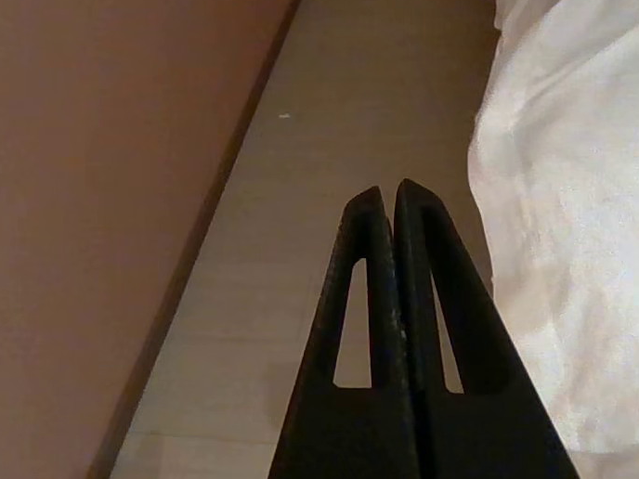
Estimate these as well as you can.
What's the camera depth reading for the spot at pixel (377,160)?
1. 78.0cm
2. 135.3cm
2
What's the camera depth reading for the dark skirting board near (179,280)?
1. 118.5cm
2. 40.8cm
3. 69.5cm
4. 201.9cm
1
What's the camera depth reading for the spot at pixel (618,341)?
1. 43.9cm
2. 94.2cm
1
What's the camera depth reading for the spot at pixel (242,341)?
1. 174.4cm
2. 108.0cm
2
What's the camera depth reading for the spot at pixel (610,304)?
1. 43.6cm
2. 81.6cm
1
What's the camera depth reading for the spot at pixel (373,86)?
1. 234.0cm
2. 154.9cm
2
